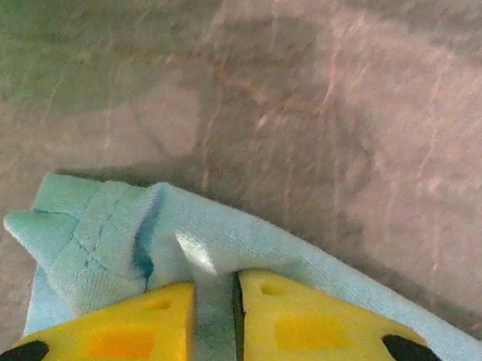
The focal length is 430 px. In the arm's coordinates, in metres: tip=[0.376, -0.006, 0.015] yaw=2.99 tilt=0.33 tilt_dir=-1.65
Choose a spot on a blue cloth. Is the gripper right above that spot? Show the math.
Blue cloth: pixel (107, 243)
Spot straight below the gripper: (214, 290)
Offset right in the picture ≈ -0.023 m
Offset up in the picture ≈ 0.011 m
Picture right, in the arm's axes = (cos(yaw), sin(yaw)) = (cos(2.99), sin(2.99)) = (-0.989, 0.151)
Picture up, in the arm's axes = (-sin(yaw), cos(yaw)) = (-0.151, -0.989)
Move = offset right × picture right + offset up × picture up = -0.023 × (-0.989, 0.151) + 0.011 × (-0.151, -0.989) = (0.021, -0.014) m
New position = tip + move = (0.376, -0.006) + (0.021, -0.014) = (0.397, -0.020) m
Length of the move = √(0.021² + (-0.014)²) = 0.025 m
Lined up (within 0.02 m)? 0.025 ≥ 0.02, so no
